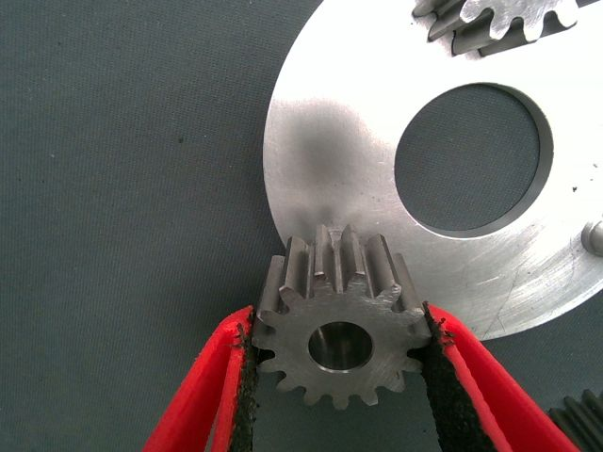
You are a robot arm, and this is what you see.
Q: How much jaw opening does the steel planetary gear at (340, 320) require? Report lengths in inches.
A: 1.6 in
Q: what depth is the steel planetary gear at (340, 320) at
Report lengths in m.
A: 0.082 m
